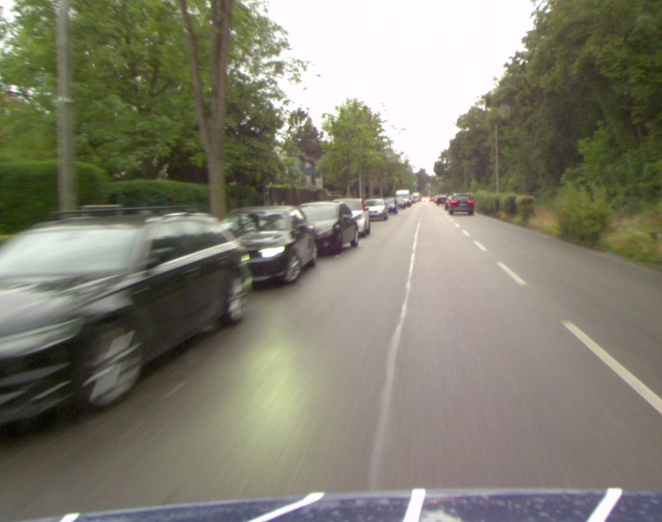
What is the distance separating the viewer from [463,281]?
10.6 m

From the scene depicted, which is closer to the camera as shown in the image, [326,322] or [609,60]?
[326,322]

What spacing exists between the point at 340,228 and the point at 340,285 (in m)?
5.31

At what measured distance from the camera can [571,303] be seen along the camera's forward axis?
8209 millimetres

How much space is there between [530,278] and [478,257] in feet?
11.8

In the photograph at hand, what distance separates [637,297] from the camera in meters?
8.46

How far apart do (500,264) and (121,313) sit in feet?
31.1

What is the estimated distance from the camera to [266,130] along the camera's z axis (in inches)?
1261

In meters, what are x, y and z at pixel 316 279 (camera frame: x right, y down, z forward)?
(-0.19, 0.35, 12.46)

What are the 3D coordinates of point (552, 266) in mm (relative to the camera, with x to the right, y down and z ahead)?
(4989, 124, 12368)

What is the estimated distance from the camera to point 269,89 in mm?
28762

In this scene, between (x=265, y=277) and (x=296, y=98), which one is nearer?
(x=265, y=277)

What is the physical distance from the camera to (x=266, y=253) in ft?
34.0

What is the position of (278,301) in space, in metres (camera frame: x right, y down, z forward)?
(-0.77, 0.64, 9.99)

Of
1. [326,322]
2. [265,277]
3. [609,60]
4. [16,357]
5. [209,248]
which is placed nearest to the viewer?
[16,357]

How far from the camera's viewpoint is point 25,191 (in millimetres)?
15842

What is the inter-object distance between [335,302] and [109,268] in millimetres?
3396

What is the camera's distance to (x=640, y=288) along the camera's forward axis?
9.20 meters

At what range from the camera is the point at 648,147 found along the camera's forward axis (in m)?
26.8

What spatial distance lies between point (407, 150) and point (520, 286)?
64.5 m

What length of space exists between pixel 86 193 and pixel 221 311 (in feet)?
33.7

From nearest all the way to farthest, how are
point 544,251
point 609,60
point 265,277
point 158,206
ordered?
point 265,277 → point 544,251 → point 158,206 → point 609,60
